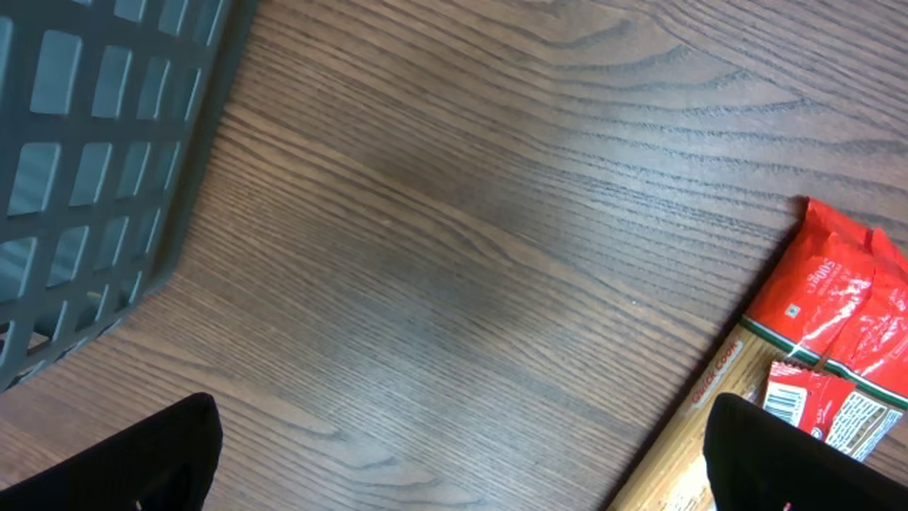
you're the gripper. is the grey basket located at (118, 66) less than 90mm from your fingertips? no
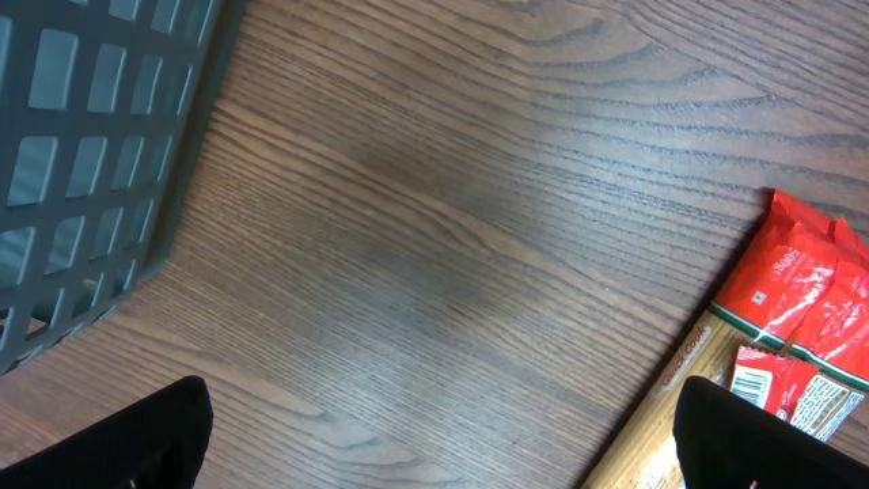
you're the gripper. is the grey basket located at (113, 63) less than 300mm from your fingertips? yes
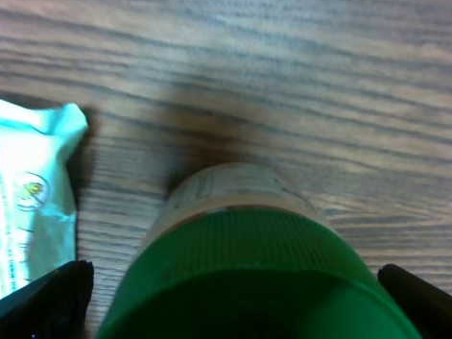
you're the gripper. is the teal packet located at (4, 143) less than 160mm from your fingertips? yes
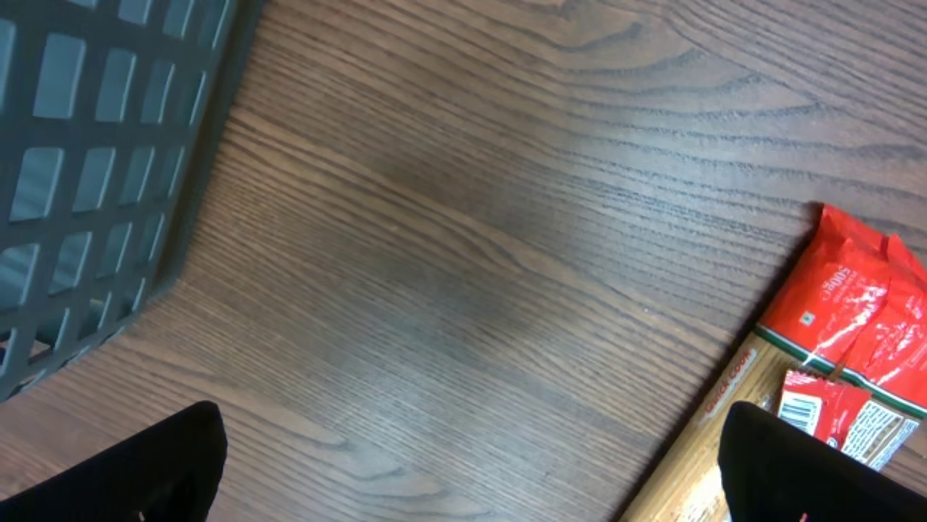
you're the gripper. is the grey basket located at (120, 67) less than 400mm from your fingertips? yes
